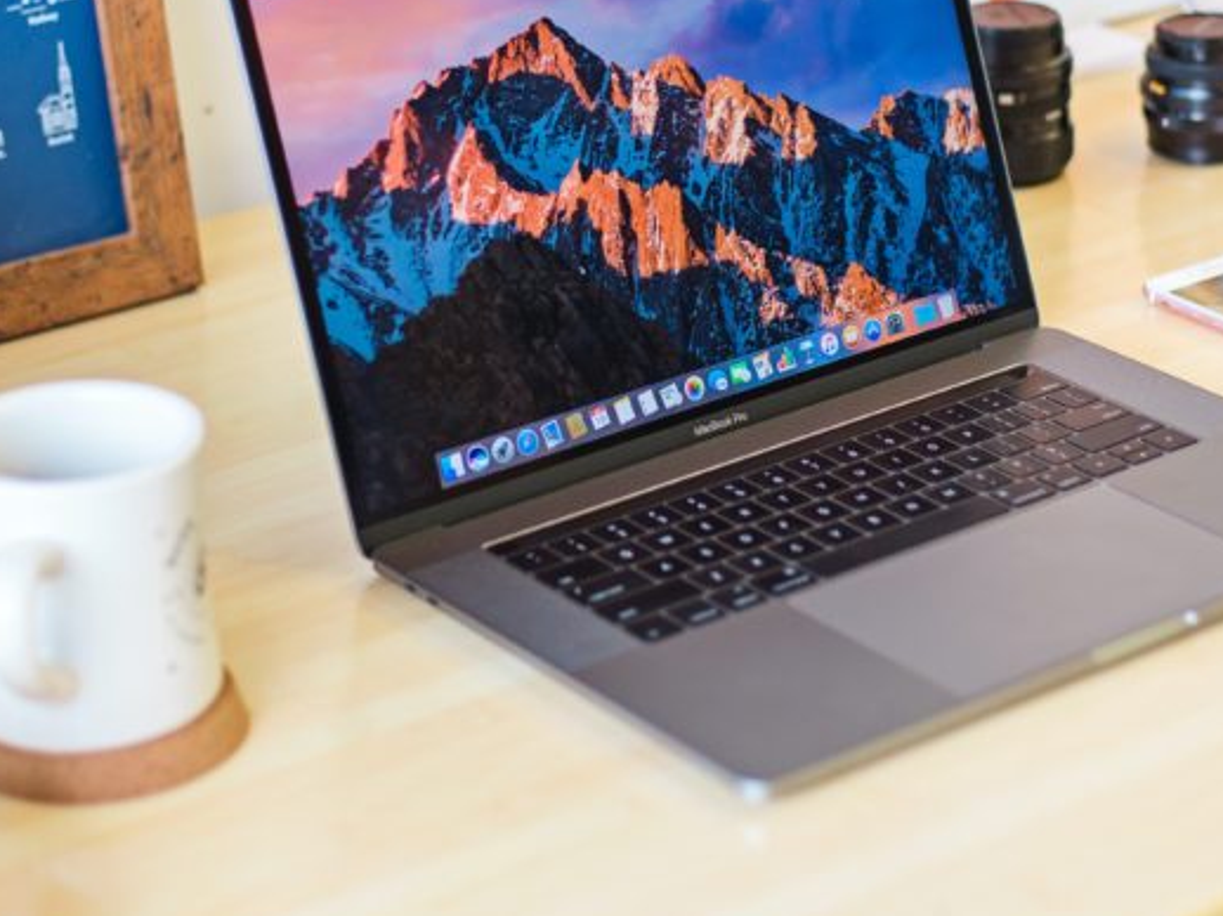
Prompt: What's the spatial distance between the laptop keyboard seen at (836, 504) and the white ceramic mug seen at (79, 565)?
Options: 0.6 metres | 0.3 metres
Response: 0.3 metres

